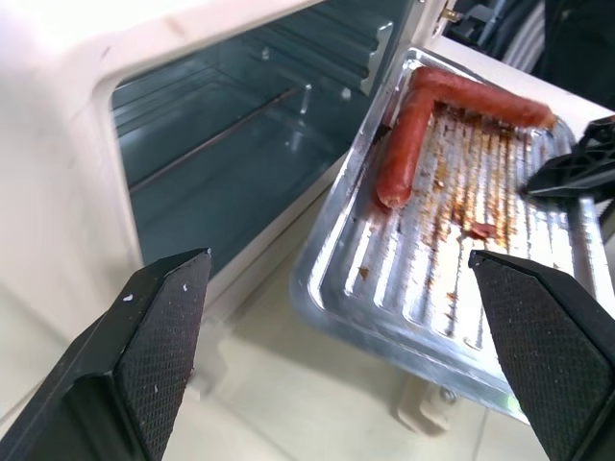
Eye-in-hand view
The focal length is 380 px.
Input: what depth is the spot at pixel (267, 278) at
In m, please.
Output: 0.253 m
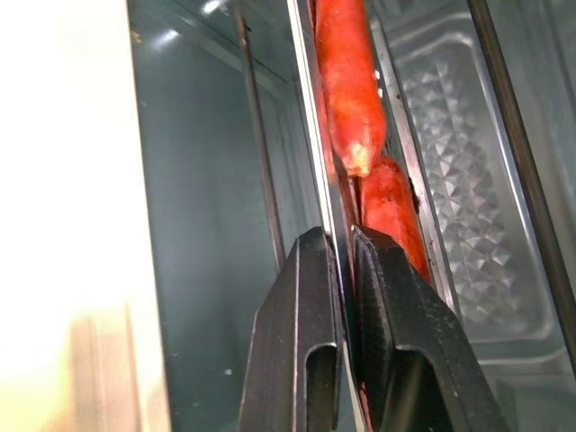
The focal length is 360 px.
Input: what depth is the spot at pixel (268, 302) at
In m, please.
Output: 0.069 m
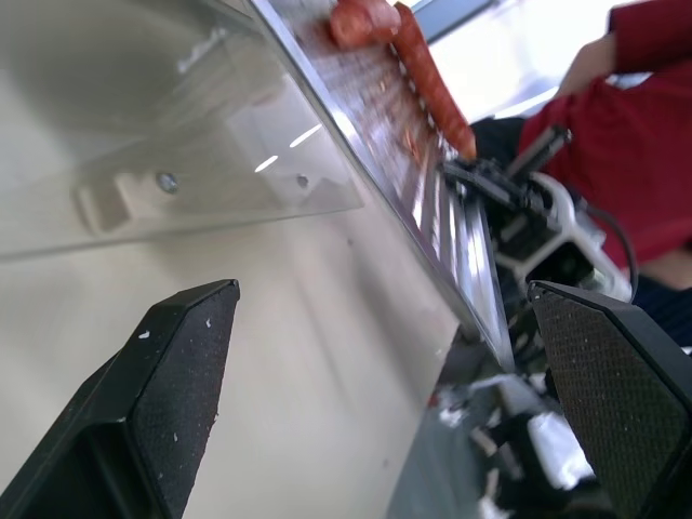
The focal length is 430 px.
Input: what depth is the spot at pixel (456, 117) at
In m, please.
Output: 0.266 m
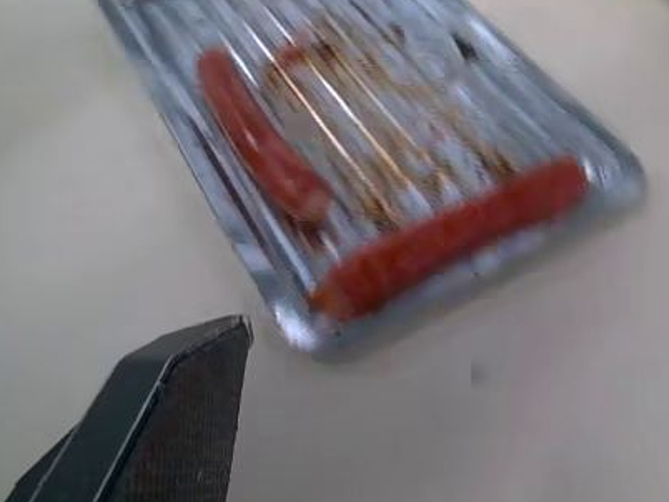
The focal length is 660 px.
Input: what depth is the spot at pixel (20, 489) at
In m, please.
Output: 0.062 m
